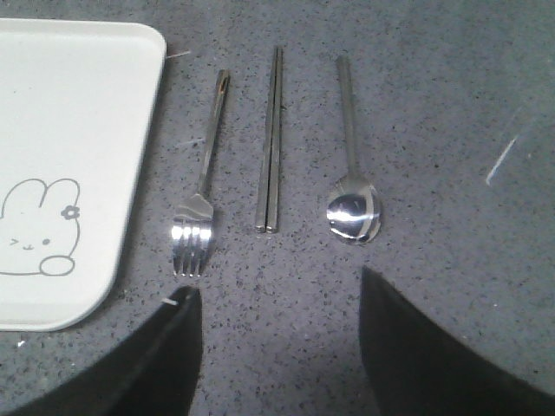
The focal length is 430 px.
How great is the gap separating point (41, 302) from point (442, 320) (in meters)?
0.233

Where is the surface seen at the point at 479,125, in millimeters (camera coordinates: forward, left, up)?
(337, -160, 57)

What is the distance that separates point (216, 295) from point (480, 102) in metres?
0.262

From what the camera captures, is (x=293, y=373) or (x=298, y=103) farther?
(x=298, y=103)

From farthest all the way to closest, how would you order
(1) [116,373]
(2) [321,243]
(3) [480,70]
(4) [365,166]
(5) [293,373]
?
(3) [480,70] → (4) [365,166] → (2) [321,243] → (5) [293,373] → (1) [116,373]

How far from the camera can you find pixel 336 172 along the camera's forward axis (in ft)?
1.013

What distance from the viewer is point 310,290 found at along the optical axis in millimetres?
259

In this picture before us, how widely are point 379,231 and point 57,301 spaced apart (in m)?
0.201

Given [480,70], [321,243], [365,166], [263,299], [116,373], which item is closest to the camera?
[116,373]

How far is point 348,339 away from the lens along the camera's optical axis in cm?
24.4

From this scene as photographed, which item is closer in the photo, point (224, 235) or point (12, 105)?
point (224, 235)

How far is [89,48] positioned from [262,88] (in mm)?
155

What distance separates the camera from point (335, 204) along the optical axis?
29.2cm

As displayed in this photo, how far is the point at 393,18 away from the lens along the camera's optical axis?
41.0 cm

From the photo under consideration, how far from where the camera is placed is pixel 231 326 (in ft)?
0.808

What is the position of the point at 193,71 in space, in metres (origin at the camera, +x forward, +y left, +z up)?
(0.362, 0.068, 0.107)

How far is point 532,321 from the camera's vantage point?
25.3 centimetres

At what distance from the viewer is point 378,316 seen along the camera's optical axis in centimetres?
9.9

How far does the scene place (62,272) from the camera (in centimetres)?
25.9

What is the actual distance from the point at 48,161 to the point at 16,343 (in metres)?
0.126

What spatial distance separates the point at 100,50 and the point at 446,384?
1.255 ft

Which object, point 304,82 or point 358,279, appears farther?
point 304,82

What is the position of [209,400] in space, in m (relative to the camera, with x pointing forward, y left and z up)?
(0.225, 0.034, -0.106)
